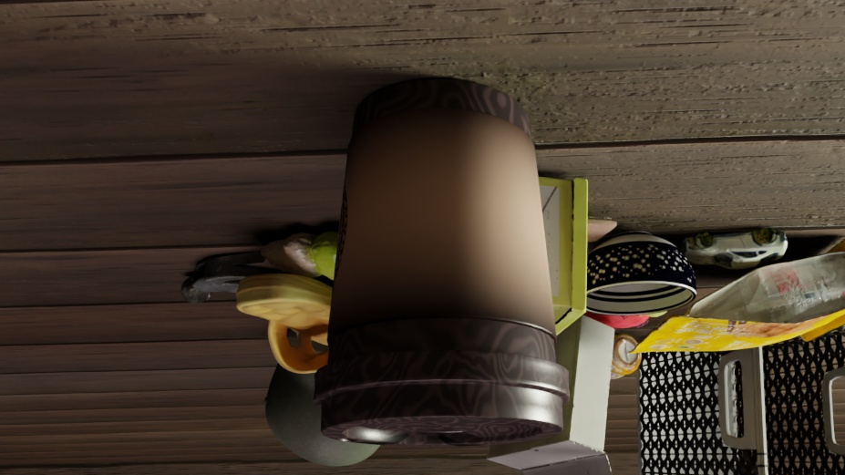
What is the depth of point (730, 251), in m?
0.837
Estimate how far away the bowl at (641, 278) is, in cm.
84.5
